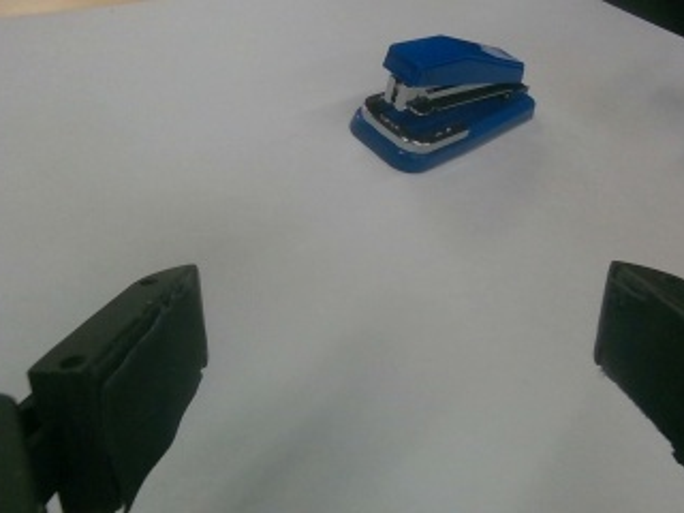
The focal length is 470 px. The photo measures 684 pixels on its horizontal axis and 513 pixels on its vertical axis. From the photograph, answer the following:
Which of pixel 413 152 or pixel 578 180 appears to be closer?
pixel 413 152

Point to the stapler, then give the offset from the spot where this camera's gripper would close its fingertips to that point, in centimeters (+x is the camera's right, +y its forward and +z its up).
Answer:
(443, 101), offset (4.5, 15.0, 9.6)

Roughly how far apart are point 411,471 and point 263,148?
17.7 centimetres

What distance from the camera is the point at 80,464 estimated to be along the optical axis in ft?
0.210

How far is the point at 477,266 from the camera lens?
220mm

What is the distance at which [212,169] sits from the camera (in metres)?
0.236

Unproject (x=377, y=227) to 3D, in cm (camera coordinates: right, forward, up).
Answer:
(1.7, 22.6, 1.4)

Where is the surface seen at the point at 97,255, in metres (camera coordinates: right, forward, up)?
(-0.100, 0.191, 0.000)

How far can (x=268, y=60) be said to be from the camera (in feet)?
1.036

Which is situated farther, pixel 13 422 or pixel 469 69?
pixel 469 69

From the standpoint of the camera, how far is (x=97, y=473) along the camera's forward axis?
6.4 centimetres

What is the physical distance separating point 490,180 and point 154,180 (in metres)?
0.180

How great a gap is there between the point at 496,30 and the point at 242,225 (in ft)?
1.102

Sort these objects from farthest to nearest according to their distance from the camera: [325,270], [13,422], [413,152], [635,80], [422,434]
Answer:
[635,80] → [413,152] → [325,270] → [422,434] → [13,422]

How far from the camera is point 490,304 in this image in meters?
0.205

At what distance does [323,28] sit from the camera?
1.188 feet

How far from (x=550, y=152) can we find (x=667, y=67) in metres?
0.247

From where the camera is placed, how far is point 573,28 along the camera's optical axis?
45.7 centimetres
